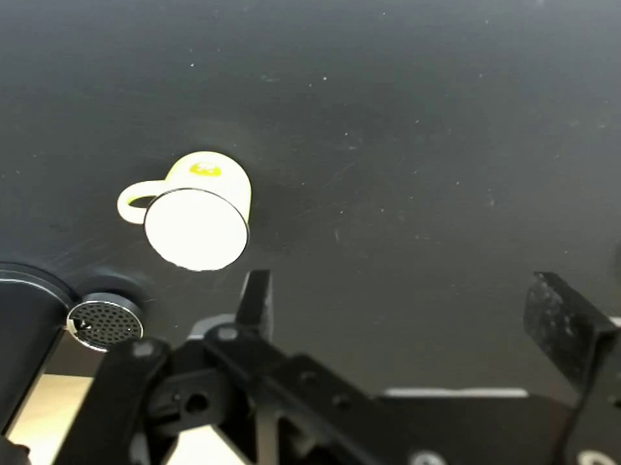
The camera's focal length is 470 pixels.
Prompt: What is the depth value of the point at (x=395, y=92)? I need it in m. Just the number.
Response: 0.451

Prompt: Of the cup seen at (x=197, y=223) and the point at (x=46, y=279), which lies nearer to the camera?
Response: cup seen at (x=197, y=223)

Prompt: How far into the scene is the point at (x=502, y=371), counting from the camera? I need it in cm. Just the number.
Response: 71.3

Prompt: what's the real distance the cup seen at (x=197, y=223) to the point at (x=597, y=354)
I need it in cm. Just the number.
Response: 35.7

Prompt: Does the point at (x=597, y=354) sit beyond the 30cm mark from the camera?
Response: no

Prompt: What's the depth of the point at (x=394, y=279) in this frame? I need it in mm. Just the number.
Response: 595

